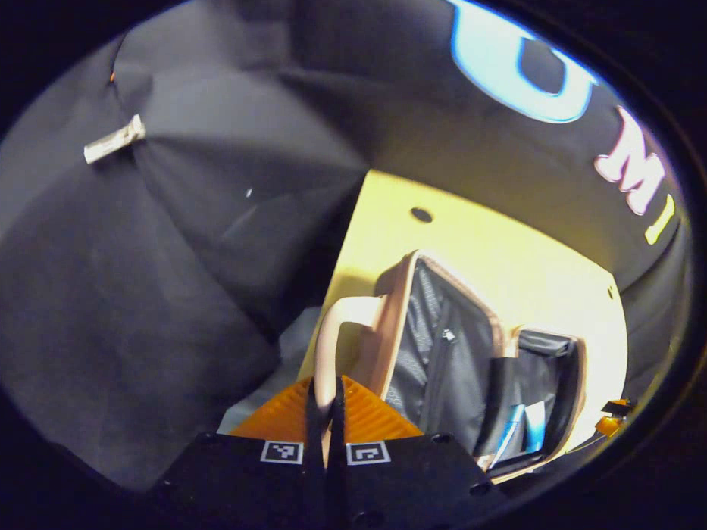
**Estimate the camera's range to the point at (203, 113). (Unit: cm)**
26.1 cm.

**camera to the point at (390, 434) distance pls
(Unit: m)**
0.075 m.

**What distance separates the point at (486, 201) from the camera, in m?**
0.569 m.

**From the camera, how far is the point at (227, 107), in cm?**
28.8 cm.

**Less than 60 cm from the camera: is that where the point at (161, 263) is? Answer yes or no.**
Yes.

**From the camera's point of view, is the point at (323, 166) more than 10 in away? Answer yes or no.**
Yes.

